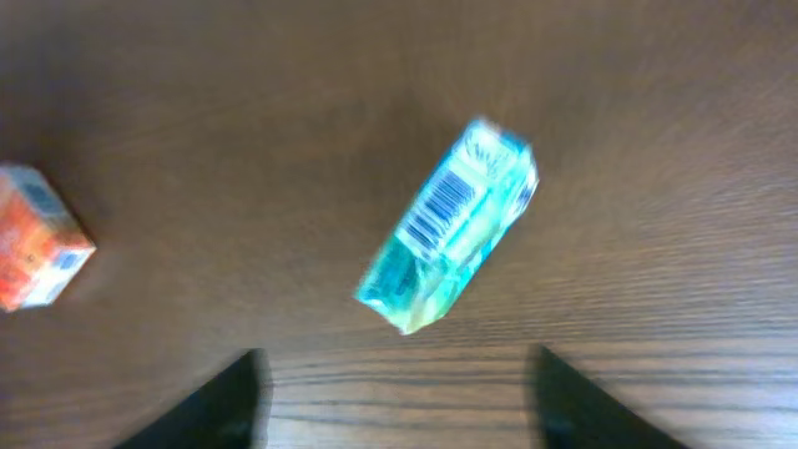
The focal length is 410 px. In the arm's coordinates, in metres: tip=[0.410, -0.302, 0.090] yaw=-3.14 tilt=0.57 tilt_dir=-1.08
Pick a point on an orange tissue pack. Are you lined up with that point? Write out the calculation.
Orange tissue pack: at (45, 245)
Where the gripper would land: (458, 307)
Offset right in the picture ≈ -0.234 m
Offset up in the picture ≈ 0.025 m
Picture right, in the arm's axes = (cos(yaw), sin(yaw)) = (cos(-3.14), sin(-3.14)) = (-1.000, -0.002)
Picture up, in the arm's axes = (-sin(yaw), cos(yaw)) = (0.002, -1.000)
Move = offset right · picture right + offset up · picture up = -0.234 · (-1.000, -0.002) + 0.025 · (0.002, -1.000) = (0.234, -0.025) m
New position = tip + move = (0.410, -0.302) + (0.234, -0.025) = (0.644, -0.327) m
Distance to move = √(0.234² + (-0.025)²) = 0.235 m
Lined up (within 0.02 m)? 0.235 ≥ 0.02, so no
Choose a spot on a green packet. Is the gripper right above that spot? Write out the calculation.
Green packet: at (475, 193)
Where the gripper would land: (458, 307)
Offset right in the picture ≈ 0.014 m
Offset up in the picture ≈ 0.045 m
Picture right, in the arm's axes = (cos(yaw), sin(yaw)) = (cos(-3.14), sin(-3.14)) = (-1.000, -0.002)
Picture up, in the arm's axes = (-sin(yaw), cos(yaw)) = (0.002, -1.000)
Move = offset right · picture right + offset up · picture up = 0.014 · (-1.000, -0.002) + 0.045 · (0.002, -1.000) = (-0.014, -0.045) m
New position = tip + move = (0.410, -0.302) + (-0.014, -0.045) = (0.396, -0.347) m
Distance to move = √((-0.014)² + (-0.045)²) = 0.047 m
Lined up (within 0.02 m)? 0.047 ≥ 0.02, so no
